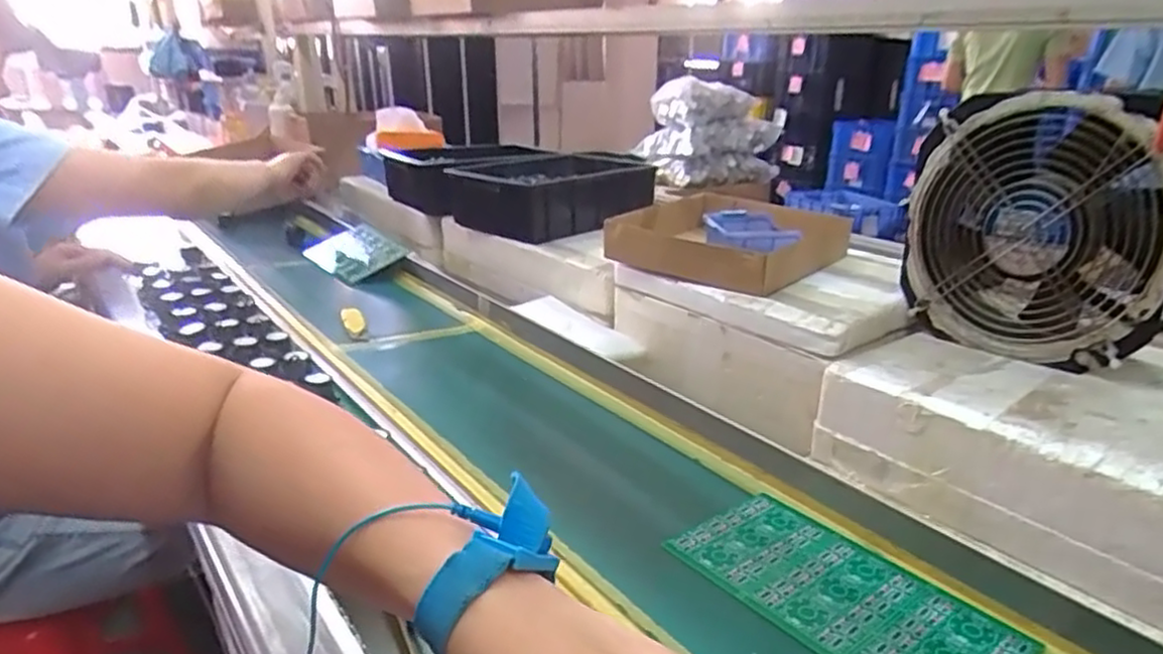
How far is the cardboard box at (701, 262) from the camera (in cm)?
86.6
